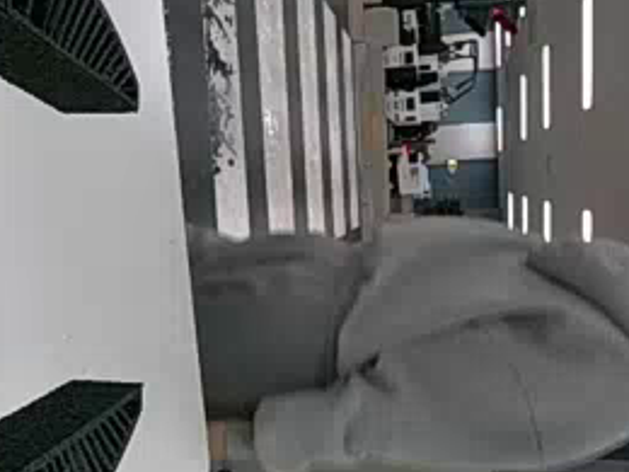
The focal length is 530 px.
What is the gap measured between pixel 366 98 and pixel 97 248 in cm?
692.9

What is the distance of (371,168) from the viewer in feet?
23.399

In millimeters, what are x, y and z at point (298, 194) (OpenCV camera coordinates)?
(-113, -303, 3894)

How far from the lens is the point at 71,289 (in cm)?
43.9

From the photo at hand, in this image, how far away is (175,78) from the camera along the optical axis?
215.3 centimetres

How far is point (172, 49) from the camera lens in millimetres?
2146

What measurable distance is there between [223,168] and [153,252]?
2066mm

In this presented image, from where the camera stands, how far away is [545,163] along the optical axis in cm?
816.5

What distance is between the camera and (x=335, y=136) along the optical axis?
5.181 metres

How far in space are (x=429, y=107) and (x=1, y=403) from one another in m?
9.719

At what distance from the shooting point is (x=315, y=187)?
4.396 m

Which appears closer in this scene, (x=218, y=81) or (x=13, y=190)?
(x=13, y=190)

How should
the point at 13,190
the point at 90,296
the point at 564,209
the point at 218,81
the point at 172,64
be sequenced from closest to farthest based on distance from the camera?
the point at 13,190 < the point at 90,296 < the point at 172,64 < the point at 218,81 < the point at 564,209

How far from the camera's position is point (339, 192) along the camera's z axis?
17.389 ft

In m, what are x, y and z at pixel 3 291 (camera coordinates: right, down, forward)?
(-0.218, 0.039, 0.373)

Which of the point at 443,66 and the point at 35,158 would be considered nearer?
the point at 35,158

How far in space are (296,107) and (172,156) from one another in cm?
336.0

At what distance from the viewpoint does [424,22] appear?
9126mm

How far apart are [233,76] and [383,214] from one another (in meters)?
4.950

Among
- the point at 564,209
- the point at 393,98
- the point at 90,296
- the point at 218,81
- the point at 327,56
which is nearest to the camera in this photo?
the point at 90,296

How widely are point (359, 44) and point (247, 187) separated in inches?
173.50

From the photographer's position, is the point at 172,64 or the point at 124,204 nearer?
the point at 124,204

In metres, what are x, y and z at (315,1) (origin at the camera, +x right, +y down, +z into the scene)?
(0.013, -2.040, 4.585)
